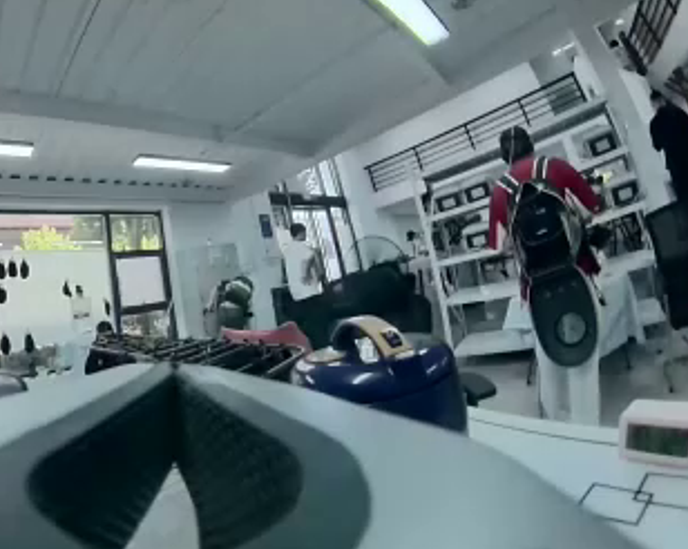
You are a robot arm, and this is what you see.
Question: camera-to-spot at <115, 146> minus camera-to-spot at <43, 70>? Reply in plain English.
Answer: About 1.38m.

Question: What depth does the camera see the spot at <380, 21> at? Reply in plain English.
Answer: Maybe 2.10m.

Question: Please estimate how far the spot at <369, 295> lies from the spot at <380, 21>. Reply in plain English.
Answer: About 1.91m apart.

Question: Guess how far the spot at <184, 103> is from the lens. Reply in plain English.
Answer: Estimated at 2.50m.

